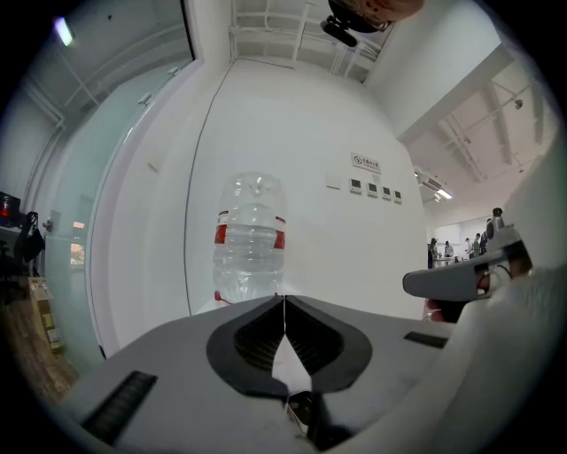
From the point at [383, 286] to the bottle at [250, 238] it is 88.2 centimetres.
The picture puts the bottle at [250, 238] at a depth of 38.5 centimetres.
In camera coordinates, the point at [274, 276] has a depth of 42.5 centimetres.
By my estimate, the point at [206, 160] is 64.4 centimetres from the camera.
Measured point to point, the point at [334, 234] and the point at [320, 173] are 37.3 centimetres apart.
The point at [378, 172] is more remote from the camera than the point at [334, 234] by 15.1 centimetres.
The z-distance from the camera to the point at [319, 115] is 86.0 centimetres.
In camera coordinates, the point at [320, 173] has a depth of 75.6 centimetres.
